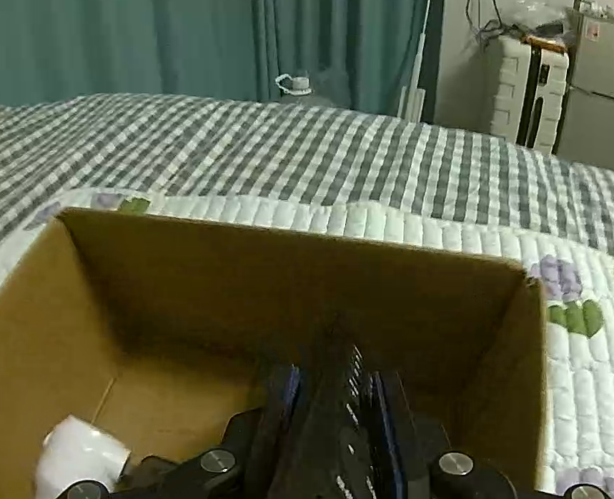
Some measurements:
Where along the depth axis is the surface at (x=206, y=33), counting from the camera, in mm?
1666 millimetres.
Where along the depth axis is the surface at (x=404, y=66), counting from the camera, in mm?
1933 millimetres.
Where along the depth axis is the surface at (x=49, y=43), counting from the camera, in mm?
987 millimetres.
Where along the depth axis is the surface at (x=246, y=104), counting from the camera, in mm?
507 millimetres.
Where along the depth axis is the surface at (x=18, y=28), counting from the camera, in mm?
865 millimetres.
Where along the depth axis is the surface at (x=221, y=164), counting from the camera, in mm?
412 millimetres.
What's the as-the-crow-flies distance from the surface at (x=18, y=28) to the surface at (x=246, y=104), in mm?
877 millimetres.
